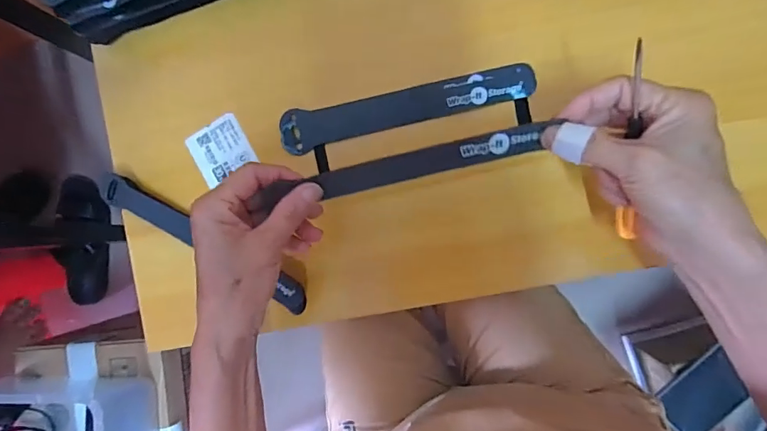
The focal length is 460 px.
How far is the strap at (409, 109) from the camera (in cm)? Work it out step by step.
Edges: (279, 136), (533, 73)
Real size ≈ 20.9 cm
Apparent size = √((533 - 279)² + (136 - 73)²) = 262 px
Depth = focal length × real size / apparent size = 460 × 20.9 / 262 = 36.7 cm
